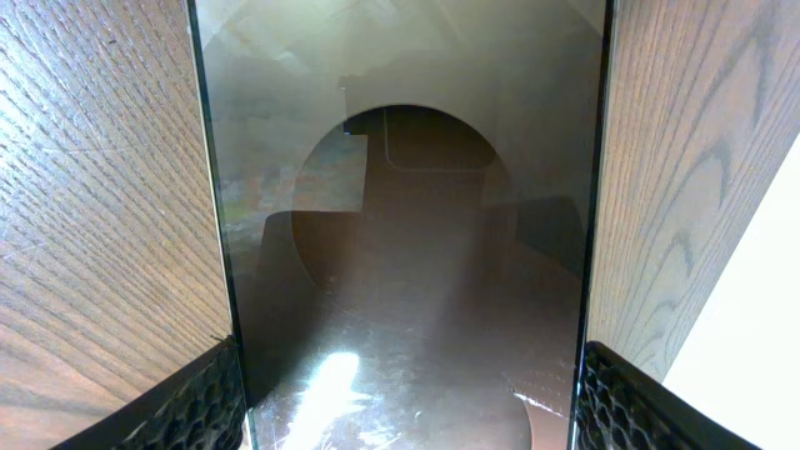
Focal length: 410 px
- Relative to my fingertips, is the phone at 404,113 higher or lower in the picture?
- In the picture, the phone at 404,113 appears higher than the fingertips.
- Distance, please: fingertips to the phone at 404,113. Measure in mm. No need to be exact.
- Distance is 58 mm.
